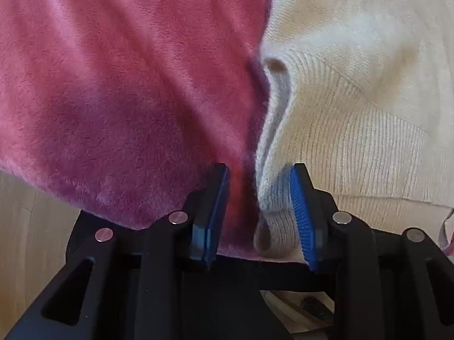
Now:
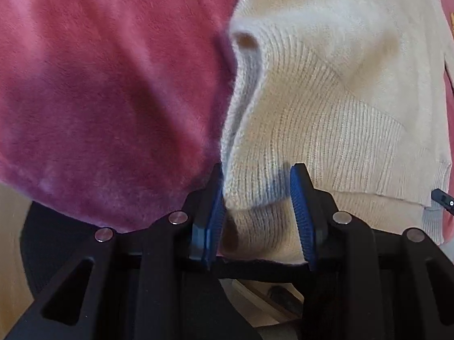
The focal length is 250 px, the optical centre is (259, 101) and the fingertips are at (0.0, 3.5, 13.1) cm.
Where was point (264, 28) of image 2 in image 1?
[290, 53]
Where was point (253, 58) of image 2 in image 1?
[283, 81]
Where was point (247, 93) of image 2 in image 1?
[279, 111]
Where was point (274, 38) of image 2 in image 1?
[299, 62]
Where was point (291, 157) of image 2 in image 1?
[320, 166]
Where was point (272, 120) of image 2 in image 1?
[302, 133]
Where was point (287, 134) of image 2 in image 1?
[316, 146]
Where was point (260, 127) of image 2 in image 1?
[291, 140]
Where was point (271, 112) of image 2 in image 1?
[300, 127]
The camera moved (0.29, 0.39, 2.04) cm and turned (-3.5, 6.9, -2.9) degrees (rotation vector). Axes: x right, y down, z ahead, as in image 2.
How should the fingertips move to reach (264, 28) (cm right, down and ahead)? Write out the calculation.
Same point in image 1: (290, 53)
Lens distortion: too large to triangulate
Estimated depth ≈ 11.9 cm
Right of the camera = (x − centre x) × depth / focal length = (264 − 259) × 11.9 / 250 = 0.2 cm
Down from the camera = (y − centre y) × depth / focal length = (28 − 101) × 11.9 / 250 = -3.5 cm
From the fingertips = (right, down, depth) − fingertips = (0.2, -3.5, 11.9) − (0.0, 3.5, 13.1) = (0.2, -7.0, -1.2) cm
Between the fingers? no
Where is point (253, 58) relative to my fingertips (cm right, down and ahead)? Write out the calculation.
Same point in image 1: (283, 81)
Lens distortion: small
With the camera's turn undone = (283, 81) rotated by (3.5, -6.9, 2.9) degrees = (254, 66)
Parallax in y = 66 − 58 = 8 px, too small to triangulate
Estimated depth ≈ 12.0 cm
Right of the camera = (x − centre x) × depth / focal length = (253 − 259) × 12.0 / 250 = -0.3 cm
Down from the camera = (y − centre y) × depth / focal length = (58 − 101) × 12.0 / 250 = -2.1 cm
From the fingertips = (right, down, depth) − fingertips = (-0.3, -2.1, 12.0) − (0.0, 3.5, 13.1) = (-0.3, -5.6, -1.1) cm
Between the fingers? no
